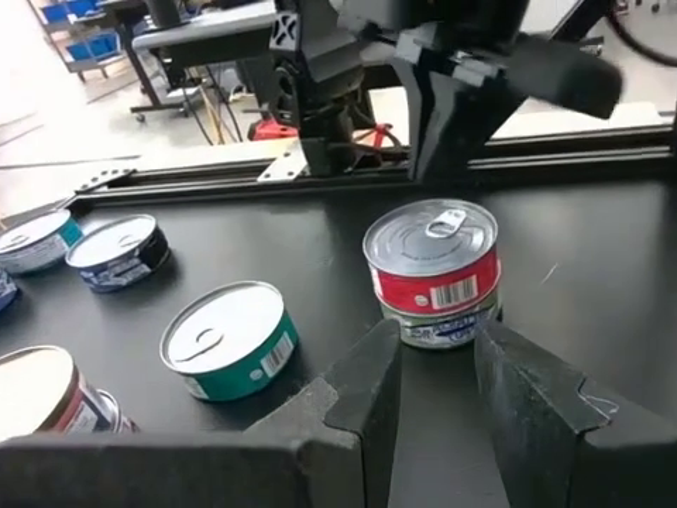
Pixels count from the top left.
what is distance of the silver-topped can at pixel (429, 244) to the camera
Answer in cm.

27.2 centimeters

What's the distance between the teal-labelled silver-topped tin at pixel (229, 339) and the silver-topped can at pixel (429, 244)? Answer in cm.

14.7 centimeters

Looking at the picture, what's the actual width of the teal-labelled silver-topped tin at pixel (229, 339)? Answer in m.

0.076 meters

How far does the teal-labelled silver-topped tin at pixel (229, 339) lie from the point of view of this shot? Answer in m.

0.301 meters

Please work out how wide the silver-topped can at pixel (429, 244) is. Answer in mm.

76 millimeters

